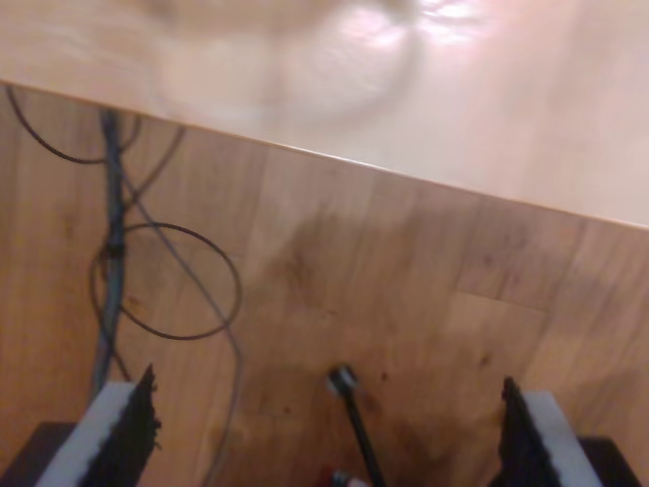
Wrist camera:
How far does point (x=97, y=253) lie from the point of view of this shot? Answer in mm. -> 845 millimeters
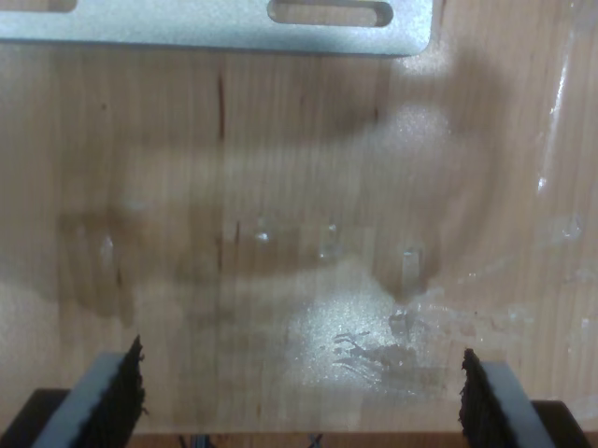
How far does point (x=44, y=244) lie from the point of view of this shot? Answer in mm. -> 152 millimeters
